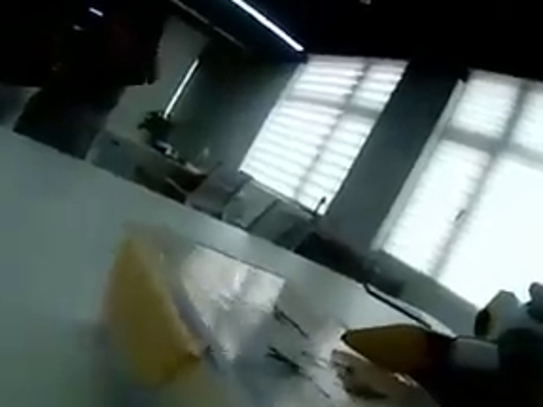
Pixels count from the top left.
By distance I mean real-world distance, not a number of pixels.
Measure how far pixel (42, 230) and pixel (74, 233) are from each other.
0.05 m.
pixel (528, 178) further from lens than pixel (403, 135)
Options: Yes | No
No
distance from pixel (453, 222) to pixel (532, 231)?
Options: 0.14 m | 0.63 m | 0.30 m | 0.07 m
0.63 m
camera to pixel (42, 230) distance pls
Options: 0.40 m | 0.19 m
0.40 m
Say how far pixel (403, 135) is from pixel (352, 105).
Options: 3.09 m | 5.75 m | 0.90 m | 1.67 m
0.90 m
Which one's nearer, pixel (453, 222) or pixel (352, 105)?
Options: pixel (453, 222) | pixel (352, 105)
pixel (453, 222)
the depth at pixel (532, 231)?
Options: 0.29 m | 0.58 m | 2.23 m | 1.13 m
2.23 m
